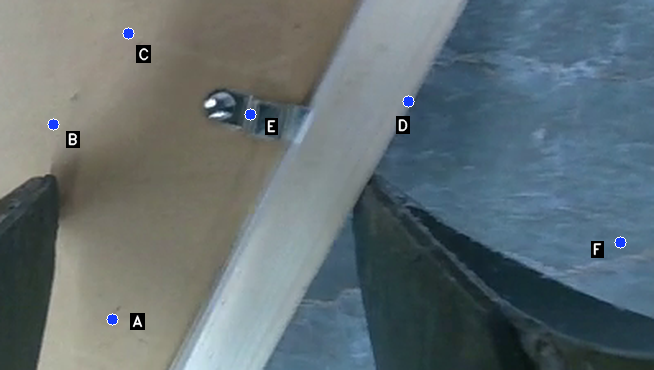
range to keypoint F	17.2 centimetres
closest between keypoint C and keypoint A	keypoint C
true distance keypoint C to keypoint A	7.0 centimetres
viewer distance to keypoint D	15.4 centimetres
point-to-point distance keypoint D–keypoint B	7.8 centimetres
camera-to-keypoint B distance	15.1 centimetres
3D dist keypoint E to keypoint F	8.7 centimetres
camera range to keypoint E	15.3 centimetres
